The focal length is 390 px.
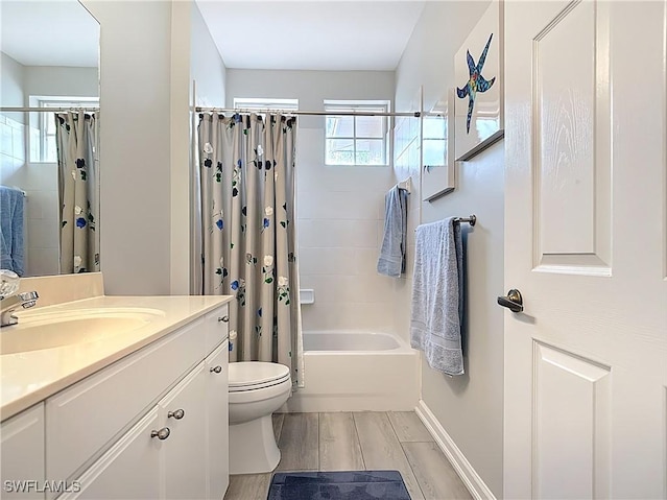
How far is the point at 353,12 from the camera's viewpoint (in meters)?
2.48

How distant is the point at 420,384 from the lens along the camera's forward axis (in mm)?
2534

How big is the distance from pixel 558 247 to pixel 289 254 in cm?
173

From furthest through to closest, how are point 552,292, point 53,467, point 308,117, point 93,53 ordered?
1. point 308,117
2. point 93,53
3. point 552,292
4. point 53,467

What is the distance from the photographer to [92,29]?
5.15 feet

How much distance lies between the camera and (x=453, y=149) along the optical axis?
6.05ft

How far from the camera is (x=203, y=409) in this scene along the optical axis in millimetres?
1265

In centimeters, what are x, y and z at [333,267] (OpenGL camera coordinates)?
(0, -15, -329)

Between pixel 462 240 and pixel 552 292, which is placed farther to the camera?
pixel 462 240

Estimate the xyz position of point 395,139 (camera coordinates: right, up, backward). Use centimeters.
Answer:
(51, 91, -322)

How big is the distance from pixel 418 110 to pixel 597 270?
206cm

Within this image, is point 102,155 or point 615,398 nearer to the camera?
point 615,398

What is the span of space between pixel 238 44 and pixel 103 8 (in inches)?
53.8

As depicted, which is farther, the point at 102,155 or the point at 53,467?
the point at 102,155

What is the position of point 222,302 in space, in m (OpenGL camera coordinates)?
(-0.44, -0.21, -1.55)

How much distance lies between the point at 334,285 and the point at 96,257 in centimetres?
195

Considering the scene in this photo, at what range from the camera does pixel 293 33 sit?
108 inches

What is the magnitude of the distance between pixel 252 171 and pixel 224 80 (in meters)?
1.34

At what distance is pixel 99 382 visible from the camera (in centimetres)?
67

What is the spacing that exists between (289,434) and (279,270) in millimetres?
935

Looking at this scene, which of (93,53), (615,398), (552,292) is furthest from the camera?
(93,53)

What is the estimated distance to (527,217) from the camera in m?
0.93

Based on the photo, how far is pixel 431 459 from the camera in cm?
194
